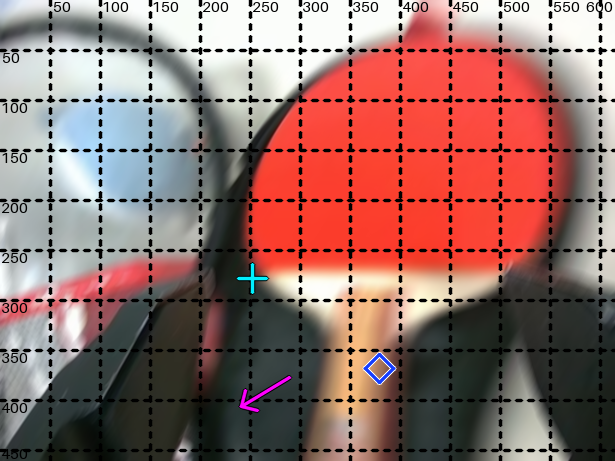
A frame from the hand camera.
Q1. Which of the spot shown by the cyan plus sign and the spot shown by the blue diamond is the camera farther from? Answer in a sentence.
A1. The spot shown by the cyan plus sign lies farther out.

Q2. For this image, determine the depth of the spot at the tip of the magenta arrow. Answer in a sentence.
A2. I'd say 19.9 cm.

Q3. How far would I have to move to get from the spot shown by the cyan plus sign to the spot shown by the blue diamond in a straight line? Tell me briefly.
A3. Somewhere around 8.0 cm.

